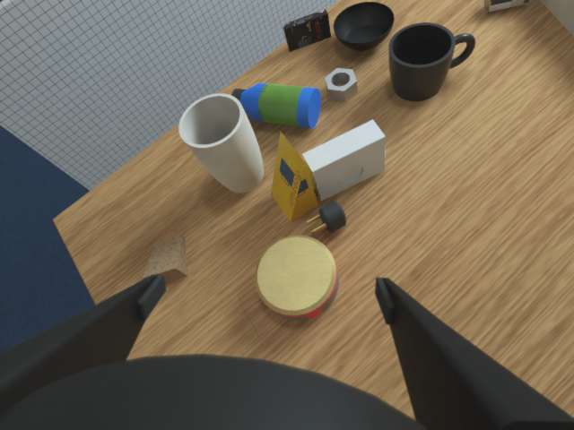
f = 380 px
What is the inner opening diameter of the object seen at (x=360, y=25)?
Approximately 81 millimeters.
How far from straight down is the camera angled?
Approximately 29°.
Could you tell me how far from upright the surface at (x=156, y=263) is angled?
Approximately 62°.
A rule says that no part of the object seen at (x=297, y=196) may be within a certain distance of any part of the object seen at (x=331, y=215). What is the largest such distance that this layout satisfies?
Approximately 21 millimeters.
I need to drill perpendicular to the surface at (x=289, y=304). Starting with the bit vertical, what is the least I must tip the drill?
Approximately 0°.
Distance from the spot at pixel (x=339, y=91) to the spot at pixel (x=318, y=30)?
Approximately 128 millimeters.
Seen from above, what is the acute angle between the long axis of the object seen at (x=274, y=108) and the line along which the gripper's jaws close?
Approximately 18°.
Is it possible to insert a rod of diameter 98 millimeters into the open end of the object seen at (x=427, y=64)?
No.
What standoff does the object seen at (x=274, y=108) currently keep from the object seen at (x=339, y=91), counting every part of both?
Approximately 15 millimeters.
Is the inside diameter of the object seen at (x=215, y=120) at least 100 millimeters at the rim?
No.
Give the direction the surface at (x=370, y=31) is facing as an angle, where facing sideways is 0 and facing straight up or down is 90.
Approximately 90°.
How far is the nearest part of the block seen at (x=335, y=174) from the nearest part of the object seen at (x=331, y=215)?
Approximately 23 millimeters.
